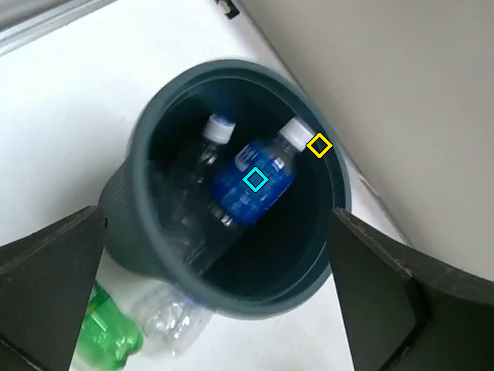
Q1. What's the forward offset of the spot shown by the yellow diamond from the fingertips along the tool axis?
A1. Approximately 20.4 centimetres.

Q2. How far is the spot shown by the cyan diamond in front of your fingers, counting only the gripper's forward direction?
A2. Approximately 15.9 centimetres.

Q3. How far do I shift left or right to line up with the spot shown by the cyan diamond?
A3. 3.1 centimetres to the right.

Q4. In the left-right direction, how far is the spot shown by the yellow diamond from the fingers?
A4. 9.9 centimetres to the right.

